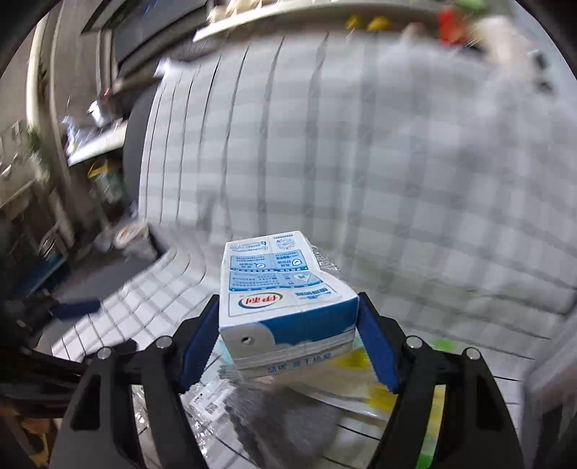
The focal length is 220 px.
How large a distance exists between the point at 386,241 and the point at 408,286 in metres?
0.061

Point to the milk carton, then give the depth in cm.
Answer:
(285, 299), 9.9 cm

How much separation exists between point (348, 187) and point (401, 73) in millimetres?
123

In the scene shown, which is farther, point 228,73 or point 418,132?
point 228,73

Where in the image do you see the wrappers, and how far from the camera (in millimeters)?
(361, 382), 162 millimeters

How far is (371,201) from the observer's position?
0.188m

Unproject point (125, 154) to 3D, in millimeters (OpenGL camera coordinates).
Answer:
(-344, 187, -350)

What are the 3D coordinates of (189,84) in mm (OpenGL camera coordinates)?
(-139, 225, -233)

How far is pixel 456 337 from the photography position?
19.8cm

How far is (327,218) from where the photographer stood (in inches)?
8.40

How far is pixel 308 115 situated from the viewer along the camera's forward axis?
173 mm

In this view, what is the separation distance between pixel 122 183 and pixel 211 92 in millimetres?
1348

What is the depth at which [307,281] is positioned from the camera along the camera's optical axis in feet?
0.377

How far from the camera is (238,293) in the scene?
0.108 meters

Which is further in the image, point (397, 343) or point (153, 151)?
point (153, 151)

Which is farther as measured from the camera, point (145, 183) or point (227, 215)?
point (145, 183)

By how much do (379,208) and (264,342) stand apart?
0.503 feet

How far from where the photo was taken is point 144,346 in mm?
242

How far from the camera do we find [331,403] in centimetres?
15.2
